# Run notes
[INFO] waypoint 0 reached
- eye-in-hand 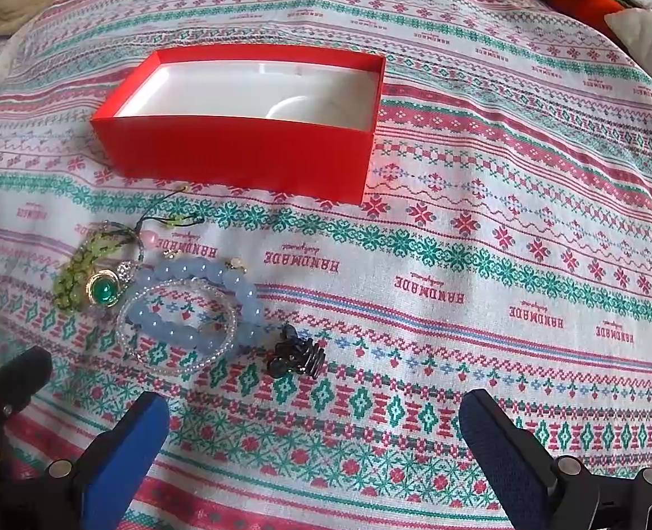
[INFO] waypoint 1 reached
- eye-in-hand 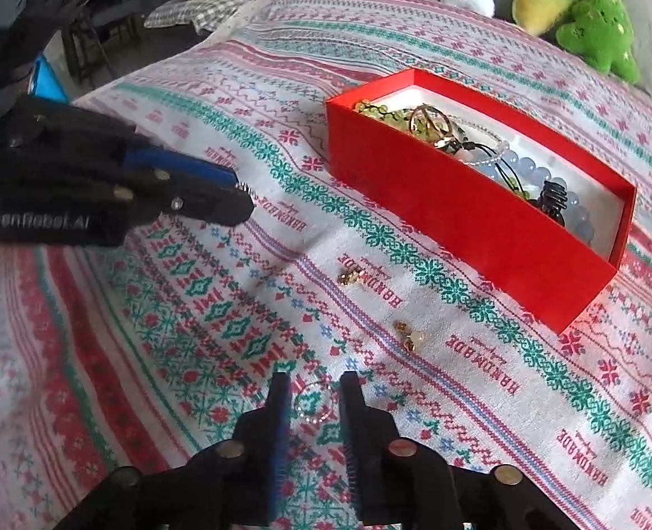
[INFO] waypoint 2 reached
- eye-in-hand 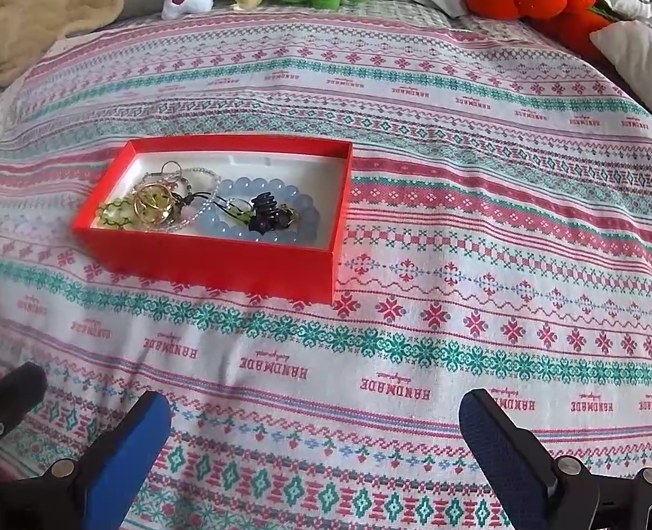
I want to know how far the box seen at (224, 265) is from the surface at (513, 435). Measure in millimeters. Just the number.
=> 167
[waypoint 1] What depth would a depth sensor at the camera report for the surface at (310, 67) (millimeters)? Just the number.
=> 314
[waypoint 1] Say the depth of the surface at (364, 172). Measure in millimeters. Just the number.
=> 203
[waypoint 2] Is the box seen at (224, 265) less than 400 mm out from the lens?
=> Yes
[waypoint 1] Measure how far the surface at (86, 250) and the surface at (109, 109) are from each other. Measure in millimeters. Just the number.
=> 268
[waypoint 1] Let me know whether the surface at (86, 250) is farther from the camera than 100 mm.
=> Yes
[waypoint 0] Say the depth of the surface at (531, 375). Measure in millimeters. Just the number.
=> 160
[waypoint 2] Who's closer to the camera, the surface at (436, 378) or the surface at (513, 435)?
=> surface at (513, 435)
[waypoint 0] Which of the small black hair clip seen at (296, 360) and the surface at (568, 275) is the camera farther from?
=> surface at (568, 275)
